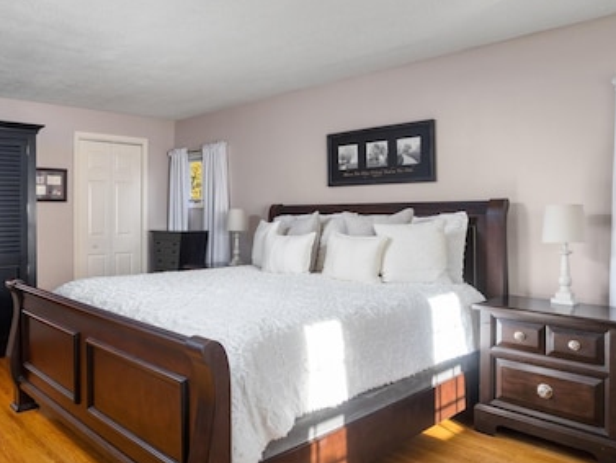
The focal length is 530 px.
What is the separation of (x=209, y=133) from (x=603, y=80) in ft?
12.4

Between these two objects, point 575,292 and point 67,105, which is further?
point 67,105

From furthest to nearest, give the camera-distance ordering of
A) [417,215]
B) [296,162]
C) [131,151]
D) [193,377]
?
[131,151] > [296,162] > [417,215] > [193,377]

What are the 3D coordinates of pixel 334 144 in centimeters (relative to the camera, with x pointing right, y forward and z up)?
(21, 462, 74)

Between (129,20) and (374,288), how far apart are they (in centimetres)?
213

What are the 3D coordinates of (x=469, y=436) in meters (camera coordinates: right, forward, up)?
(0.92, 3.15, -1.19)

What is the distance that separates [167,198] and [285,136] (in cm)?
192

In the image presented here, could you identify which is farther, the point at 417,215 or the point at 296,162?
the point at 296,162

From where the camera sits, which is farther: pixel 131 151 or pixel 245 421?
pixel 131 151

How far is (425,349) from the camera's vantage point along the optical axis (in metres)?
2.87

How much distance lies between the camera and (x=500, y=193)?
12.2 feet

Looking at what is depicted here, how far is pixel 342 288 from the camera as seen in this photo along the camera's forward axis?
317 cm

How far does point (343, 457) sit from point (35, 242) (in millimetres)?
3566

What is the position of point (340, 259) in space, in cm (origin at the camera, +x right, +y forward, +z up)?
(21, 365, -19)

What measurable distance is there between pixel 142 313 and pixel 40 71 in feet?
8.59

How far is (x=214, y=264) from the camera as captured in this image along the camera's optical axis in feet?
18.2

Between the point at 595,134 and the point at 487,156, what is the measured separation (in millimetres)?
643

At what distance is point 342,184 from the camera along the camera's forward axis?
4.58m

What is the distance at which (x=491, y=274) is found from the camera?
11.7 ft

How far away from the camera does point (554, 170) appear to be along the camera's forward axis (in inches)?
138

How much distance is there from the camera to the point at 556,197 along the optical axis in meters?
3.49

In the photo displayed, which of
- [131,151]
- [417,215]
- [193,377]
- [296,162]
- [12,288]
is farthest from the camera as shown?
[131,151]

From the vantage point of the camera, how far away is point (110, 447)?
2.29 metres
